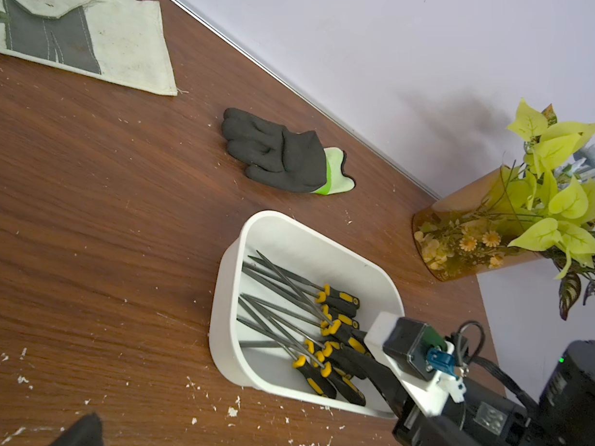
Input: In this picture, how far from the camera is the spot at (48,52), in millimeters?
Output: about 297 mm
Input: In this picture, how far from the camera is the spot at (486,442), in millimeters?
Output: about 264 mm
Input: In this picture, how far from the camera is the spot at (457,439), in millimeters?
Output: about 83 mm
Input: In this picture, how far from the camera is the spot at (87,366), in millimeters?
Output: about 229 mm
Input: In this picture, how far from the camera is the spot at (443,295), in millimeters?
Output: about 657 mm
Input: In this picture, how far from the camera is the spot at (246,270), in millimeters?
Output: about 359 mm
